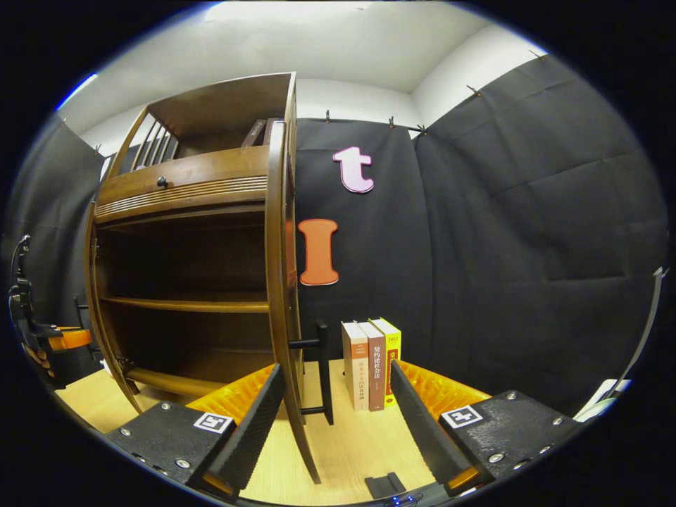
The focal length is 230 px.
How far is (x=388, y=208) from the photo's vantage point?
1043 millimetres

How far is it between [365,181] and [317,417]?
1090 millimetres

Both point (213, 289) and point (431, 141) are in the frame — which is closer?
point (213, 289)

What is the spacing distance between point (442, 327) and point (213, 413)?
108.6cm

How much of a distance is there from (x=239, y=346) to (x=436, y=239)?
1052 millimetres

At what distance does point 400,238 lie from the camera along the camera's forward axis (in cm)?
103.1

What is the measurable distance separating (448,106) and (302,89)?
4.717 feet

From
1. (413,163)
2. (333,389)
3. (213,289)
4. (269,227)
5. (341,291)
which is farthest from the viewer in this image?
(413,163)

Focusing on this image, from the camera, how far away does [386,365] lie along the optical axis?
48.0 centimetres

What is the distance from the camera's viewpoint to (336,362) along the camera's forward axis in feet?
2.834

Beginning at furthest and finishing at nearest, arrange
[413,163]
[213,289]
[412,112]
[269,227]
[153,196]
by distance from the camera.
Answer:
1. [412,112]
2. [413,163]
3. [213,289]
4. [153,196]
5. [269,227]

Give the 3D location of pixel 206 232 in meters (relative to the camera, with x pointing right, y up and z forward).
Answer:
(-0.494, 0.092, 0.744)

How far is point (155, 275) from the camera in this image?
65.3 cm

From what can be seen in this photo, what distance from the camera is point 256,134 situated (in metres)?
0.653

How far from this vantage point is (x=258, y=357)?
70.8cm

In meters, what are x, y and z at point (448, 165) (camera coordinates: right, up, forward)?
(0.562, 0.512, 0.969)

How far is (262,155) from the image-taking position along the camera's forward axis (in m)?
0.433

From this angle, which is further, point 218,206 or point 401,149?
point 401,149

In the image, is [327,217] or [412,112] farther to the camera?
[412,112]

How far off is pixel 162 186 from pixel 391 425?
86.0 cm

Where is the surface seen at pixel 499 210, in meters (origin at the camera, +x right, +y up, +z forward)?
(0.631, 0.192, 0.701)

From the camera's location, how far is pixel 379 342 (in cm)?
47.3

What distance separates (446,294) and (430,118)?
1.869 m
